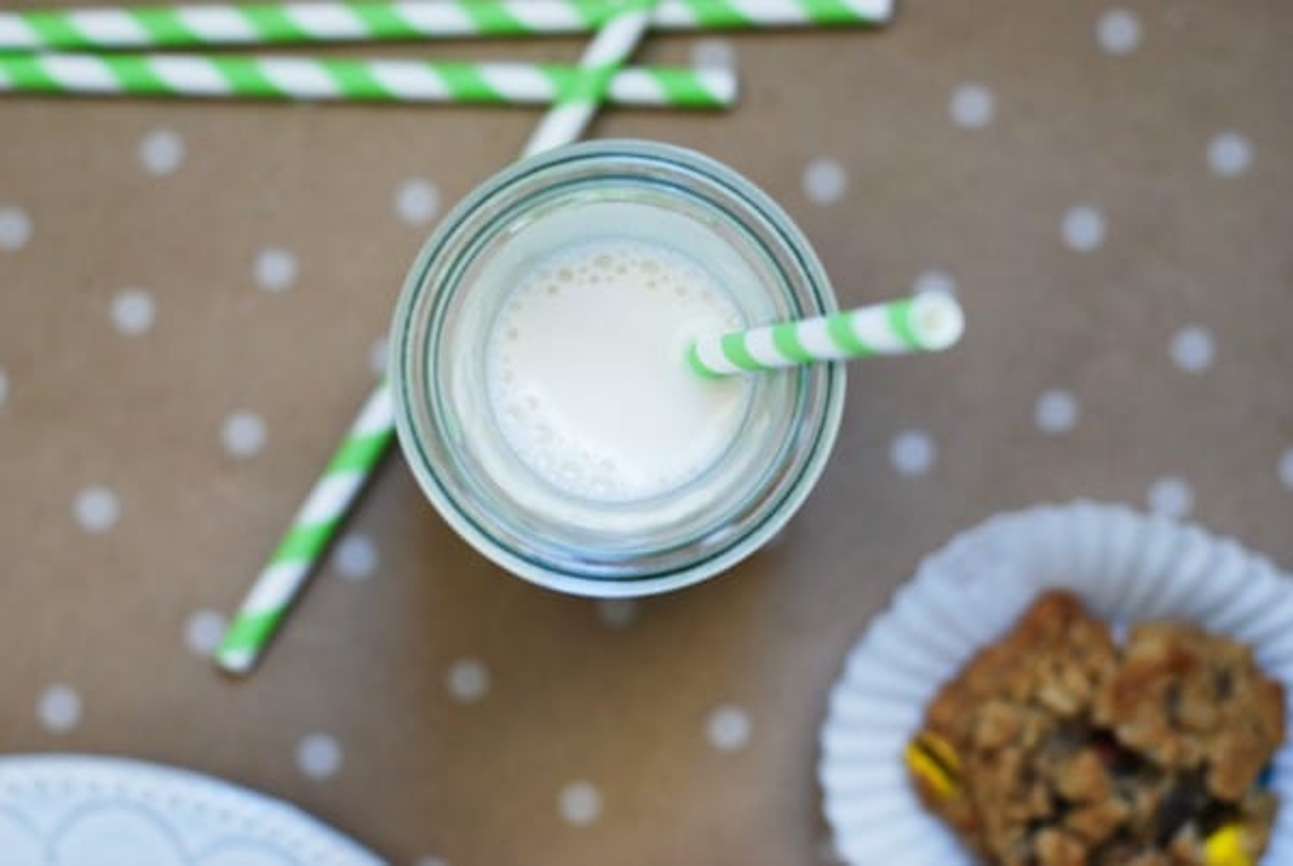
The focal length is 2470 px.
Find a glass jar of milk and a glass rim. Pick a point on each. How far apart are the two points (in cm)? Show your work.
Glass jar of milk: pixel (610, 369), depth ≈ 36.0 cm
Glass rim: pixel (468, 235), depth ≈ 35.8 cm
Offset across the image ≈ 2.8 cm
Depth offset = 36.0 − 35.8 = 0.2 cm
Total distance = √(offset across the image² + depth offset²) = √(2.8² + 0.2²) = 2.8 cm
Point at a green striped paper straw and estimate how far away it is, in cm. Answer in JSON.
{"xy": [309, 535], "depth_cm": 39.4}
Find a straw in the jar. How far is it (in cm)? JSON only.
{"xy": [832, 337], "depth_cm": 31.4}
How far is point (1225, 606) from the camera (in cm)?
38.7
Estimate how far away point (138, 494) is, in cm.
39.9
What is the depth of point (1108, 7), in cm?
40.2
